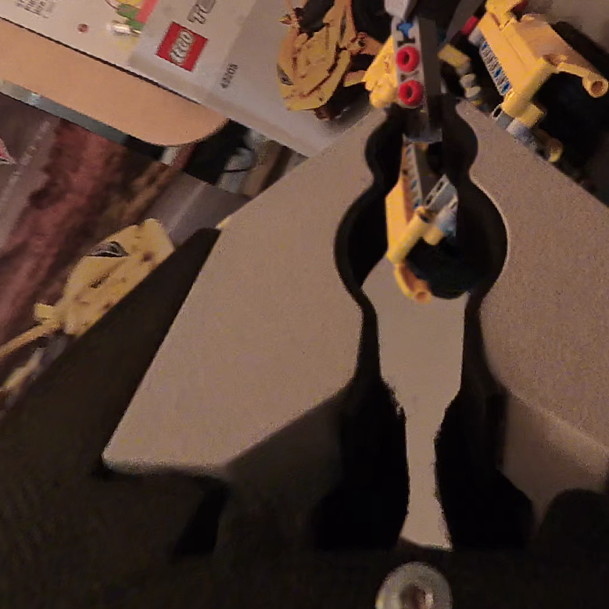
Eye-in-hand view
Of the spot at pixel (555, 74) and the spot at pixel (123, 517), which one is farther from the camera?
spot at pixel (555, 74)

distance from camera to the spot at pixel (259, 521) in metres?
0.066

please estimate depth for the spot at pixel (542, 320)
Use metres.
0.078

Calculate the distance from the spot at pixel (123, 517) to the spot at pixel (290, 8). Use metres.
0.415

